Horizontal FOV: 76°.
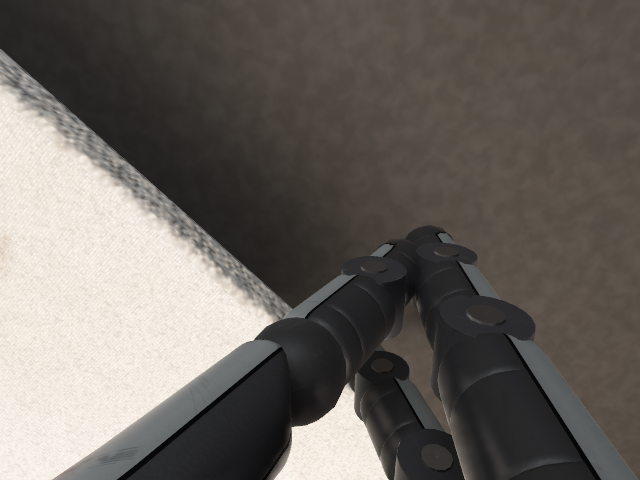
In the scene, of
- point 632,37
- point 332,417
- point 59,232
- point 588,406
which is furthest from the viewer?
point 588,406

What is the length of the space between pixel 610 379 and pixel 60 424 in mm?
1502

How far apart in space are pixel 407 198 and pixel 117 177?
881mm

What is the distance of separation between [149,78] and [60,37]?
0.755 feet

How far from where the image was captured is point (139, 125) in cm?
108.0

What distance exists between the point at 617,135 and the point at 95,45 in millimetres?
1333

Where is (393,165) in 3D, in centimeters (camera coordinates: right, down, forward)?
(19.6, -19.9, 109.1)

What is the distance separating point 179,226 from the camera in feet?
1.19

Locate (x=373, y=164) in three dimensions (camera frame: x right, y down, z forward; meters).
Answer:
(0.143, -0.202, 1.092)

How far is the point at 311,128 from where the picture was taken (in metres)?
1.06

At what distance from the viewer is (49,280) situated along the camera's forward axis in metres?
0.36

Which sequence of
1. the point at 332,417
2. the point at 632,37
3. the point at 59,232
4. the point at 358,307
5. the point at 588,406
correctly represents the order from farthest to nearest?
the point at 588,406 > the point at 632,37 > the point at 332,417 > the point at 59,232 > the point at 358,307

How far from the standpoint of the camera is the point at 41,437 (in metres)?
0.43

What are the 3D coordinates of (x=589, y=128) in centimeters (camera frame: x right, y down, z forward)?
(68.4, -28.3, 103.9)

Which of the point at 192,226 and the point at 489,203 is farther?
the point at 489,203

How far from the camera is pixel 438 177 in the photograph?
3.600 feet

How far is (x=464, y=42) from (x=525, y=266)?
2.077 ft

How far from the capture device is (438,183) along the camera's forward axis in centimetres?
110.3

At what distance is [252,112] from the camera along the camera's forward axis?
3.468ft

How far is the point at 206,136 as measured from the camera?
108.3 cm

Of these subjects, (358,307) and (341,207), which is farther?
(341,207)

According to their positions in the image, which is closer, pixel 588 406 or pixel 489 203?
pixel 489 203

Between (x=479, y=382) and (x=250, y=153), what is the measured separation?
108.3 centimetres
